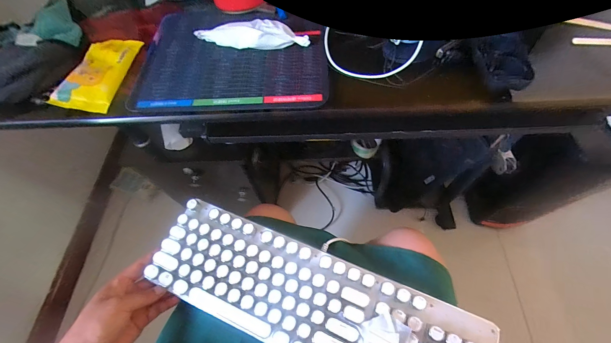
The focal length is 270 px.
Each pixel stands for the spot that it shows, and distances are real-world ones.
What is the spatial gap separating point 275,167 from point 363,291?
2.301 feet

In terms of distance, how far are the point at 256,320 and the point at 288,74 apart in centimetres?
31.3

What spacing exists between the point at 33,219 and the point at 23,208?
0.202ft

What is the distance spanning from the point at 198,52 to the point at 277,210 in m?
0.269

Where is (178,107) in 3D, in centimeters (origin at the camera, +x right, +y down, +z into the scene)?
(-16.5, -8.4, 35.1)

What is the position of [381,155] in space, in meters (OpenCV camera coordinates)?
(0.230, -0.047, 0.816)

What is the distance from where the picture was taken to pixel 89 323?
29.3 centimetres

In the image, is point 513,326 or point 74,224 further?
point 74,224

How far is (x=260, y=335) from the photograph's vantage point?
316mm

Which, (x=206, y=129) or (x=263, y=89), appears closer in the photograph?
(x=263, y=89)

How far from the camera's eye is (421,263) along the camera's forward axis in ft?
1.244

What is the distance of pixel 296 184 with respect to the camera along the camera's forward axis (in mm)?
1036

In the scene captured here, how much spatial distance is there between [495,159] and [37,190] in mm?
1200

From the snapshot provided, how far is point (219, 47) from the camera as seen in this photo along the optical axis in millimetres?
388

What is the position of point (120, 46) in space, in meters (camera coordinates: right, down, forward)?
(-0.265, -0.179, 0.386)

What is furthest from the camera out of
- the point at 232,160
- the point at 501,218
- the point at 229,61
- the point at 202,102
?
the point at 501,218

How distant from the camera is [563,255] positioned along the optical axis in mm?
1598

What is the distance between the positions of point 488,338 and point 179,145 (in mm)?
601

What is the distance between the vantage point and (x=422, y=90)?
37.4 cm

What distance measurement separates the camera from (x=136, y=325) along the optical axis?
338 millimetres

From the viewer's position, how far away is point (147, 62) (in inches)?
15.27

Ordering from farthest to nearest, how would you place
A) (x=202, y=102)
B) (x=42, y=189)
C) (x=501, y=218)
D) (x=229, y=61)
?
(x=501, y=218)
(x=42, y=189)
(x=229, y=61)
(x=202, y=102)

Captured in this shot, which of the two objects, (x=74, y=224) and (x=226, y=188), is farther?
(x=74, y=224)
